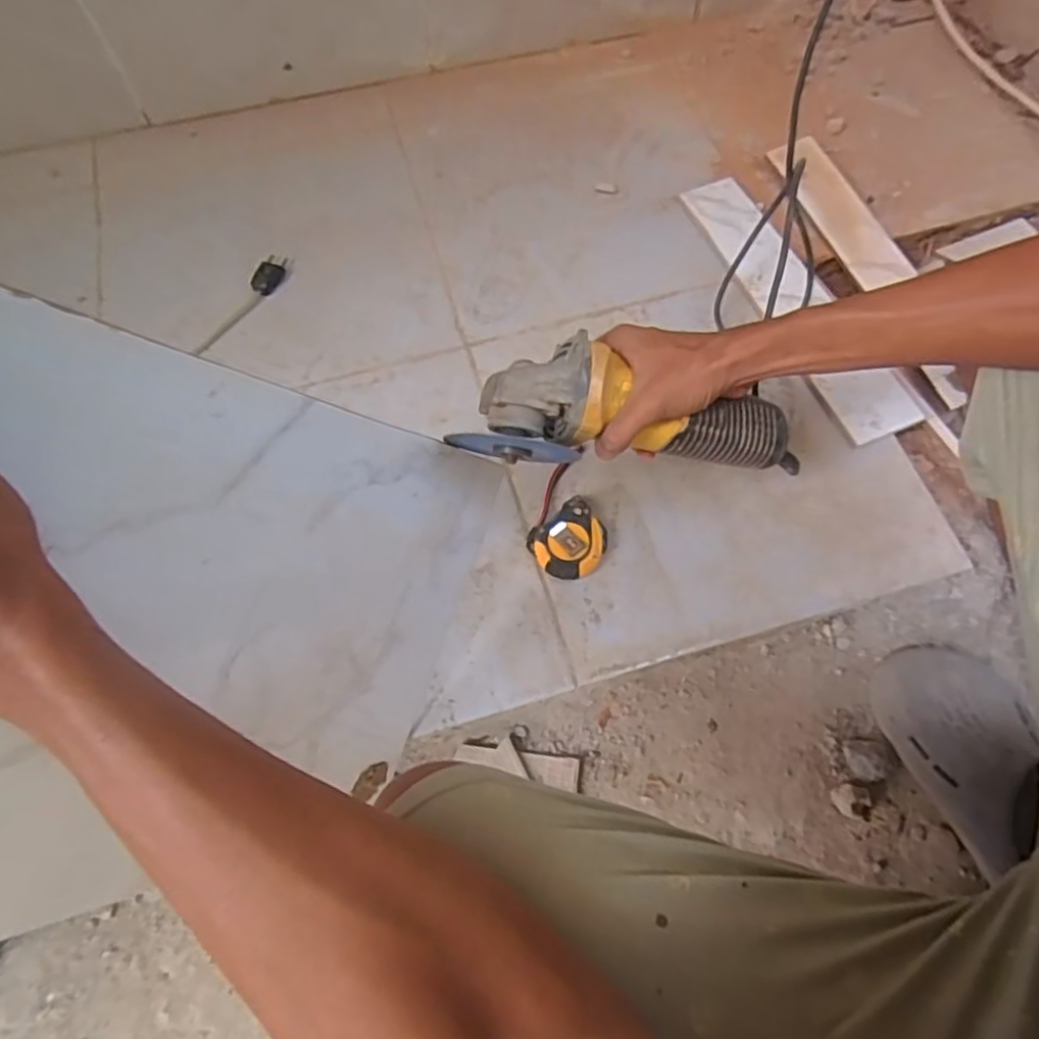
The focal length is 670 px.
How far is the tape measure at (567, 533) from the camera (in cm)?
63.9
